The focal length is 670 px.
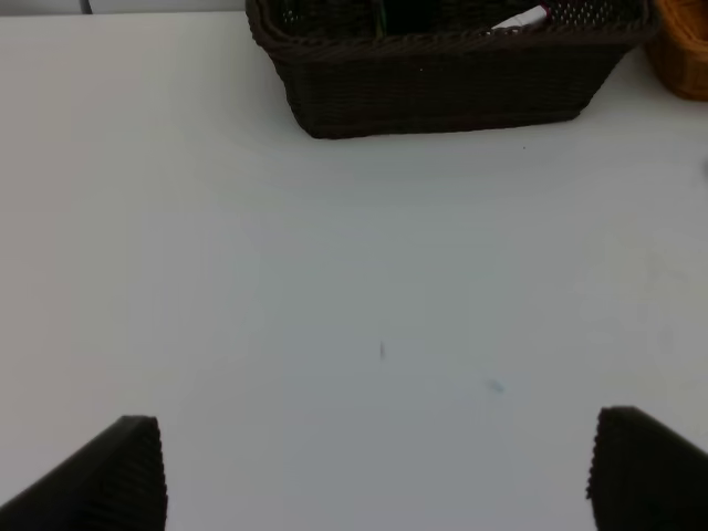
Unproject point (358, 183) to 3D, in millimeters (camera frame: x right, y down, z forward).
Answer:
(-1, -67, 515)

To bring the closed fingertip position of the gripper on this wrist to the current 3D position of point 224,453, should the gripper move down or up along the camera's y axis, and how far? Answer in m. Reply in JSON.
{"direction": "down", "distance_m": 0.075}

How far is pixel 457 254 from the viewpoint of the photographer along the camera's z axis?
0.480 metres

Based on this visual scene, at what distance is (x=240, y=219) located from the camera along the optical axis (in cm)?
48.7

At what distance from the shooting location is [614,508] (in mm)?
113

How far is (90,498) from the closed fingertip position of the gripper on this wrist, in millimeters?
51

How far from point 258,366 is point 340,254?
102mm

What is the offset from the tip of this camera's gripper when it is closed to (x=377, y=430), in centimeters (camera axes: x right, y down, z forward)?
(0.7, 6.6, 27.6)

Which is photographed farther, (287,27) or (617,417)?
(287,27)

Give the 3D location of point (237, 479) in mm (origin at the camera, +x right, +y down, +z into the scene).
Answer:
(-69, 118, 378)

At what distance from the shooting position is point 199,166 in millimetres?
515

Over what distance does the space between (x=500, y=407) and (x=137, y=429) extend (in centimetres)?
33.1

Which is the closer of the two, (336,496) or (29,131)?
(336,496)

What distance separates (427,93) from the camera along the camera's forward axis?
0.500 metres

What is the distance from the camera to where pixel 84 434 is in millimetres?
388

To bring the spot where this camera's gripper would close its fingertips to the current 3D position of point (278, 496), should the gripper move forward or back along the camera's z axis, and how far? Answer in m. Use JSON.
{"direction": "forward", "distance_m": 0.251}

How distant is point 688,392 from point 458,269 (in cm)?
16.5

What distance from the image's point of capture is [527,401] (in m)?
0.417

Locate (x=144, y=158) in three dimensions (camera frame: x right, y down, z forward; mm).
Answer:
(-165, -85, 515)

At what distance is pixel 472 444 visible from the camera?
0.399 metres

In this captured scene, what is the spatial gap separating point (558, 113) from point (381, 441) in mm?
312

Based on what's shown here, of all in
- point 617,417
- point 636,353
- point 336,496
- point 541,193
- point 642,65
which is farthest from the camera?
point 642,65

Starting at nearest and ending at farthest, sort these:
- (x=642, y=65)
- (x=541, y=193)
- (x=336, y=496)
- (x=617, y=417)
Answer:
(x=617, y=417), (x=336, y=496), (x=541, y=193), (x=642, y=65)

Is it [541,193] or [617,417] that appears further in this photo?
[541,193]

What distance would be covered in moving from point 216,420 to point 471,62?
29.6 cm

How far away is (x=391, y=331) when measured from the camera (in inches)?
17.33

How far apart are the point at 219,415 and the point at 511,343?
19.1cm
